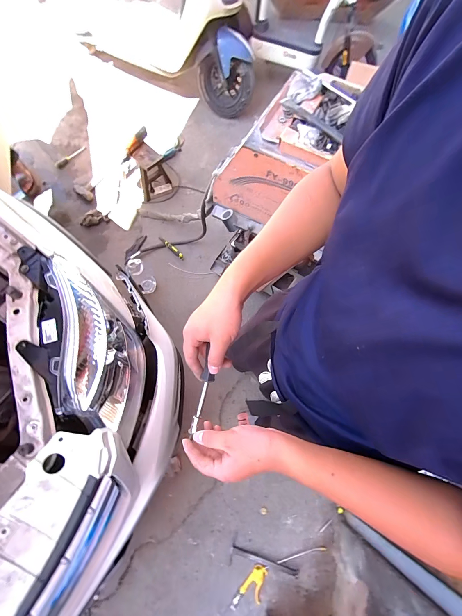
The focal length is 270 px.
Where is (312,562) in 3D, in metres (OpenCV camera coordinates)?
(0.345, 1.080, 1.070)

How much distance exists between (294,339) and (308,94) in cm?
74.7

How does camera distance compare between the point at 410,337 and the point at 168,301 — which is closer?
the point at 410,337

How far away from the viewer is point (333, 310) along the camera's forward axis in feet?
0.910

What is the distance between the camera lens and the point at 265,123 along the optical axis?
77.1cm

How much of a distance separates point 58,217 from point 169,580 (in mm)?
1979

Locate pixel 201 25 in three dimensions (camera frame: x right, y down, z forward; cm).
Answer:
(-17.6, -167.7, 171.0)

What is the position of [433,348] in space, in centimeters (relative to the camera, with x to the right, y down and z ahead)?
(14.0, 2.9, 18.3)

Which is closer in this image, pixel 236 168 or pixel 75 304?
pixel 75 304

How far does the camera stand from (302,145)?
722 mm

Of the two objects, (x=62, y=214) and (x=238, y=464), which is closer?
(x=238, y=464)

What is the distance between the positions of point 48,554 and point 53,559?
1.9 cm

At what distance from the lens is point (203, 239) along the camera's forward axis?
64.43 inches

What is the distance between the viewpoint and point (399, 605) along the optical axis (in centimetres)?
73.2

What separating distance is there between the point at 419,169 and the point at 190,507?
4.692ft

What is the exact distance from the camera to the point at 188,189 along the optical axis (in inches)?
72.10

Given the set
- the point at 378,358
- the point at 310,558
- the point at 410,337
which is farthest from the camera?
the point at 310,558

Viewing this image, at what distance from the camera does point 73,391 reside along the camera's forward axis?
55.7 cm

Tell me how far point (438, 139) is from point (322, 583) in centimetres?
153.1

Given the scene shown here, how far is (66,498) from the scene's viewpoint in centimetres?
51.0

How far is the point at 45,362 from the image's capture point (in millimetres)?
566

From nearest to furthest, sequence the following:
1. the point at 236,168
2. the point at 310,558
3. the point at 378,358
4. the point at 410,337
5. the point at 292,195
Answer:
the point at 410,337 < the point at 378,358 < the point at 292,195 < the point at 236,168 < the point at 310,558

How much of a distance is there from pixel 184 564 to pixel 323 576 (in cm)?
58.4
